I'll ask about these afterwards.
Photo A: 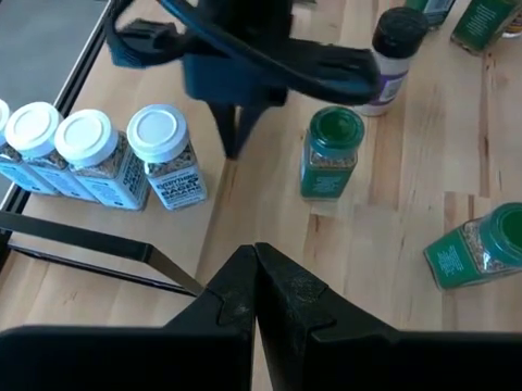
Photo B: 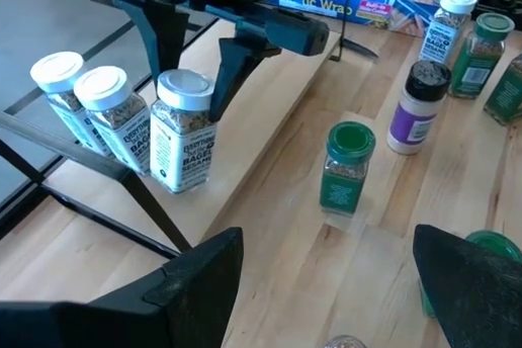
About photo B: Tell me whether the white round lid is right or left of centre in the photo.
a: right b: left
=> b
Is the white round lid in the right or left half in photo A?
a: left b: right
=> a
